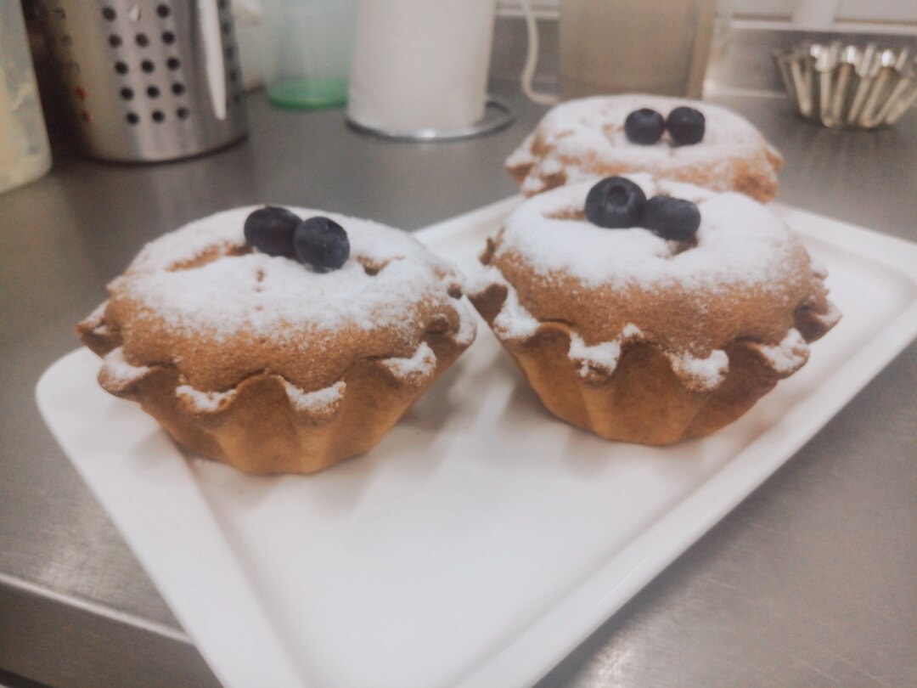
Not the length, the width: how wide is the blueberry @ (615, 203), in mm? -> 15
How much does the powdered sugar dusted tartlet @ (278, 341) measure along its longest side, in mm? -> 89
How far off is the blueberry @ (615, 203) from whoever took this picture, in mm? -> 276
Range to the powdered sugar dusted tartlet @ (278, 341), in mm? -> 246
